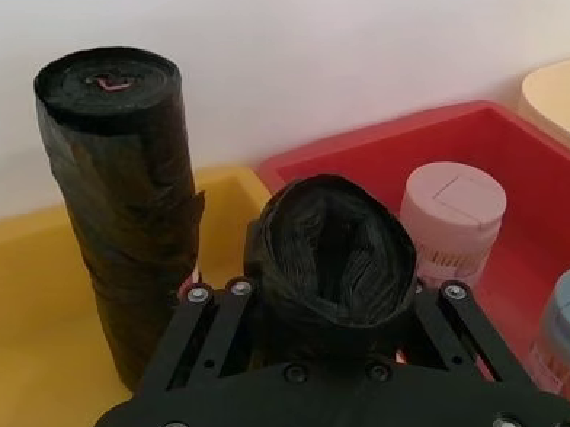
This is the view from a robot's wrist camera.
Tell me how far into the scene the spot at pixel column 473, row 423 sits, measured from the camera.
About 4.3 inches.
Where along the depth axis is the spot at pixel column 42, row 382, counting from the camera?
About 10.9 inches.
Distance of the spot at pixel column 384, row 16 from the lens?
About 12.5 inches.
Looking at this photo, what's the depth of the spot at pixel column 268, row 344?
About 5.7 inches.
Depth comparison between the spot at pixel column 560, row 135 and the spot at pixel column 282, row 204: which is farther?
The spot at pixel column 560, row 135.
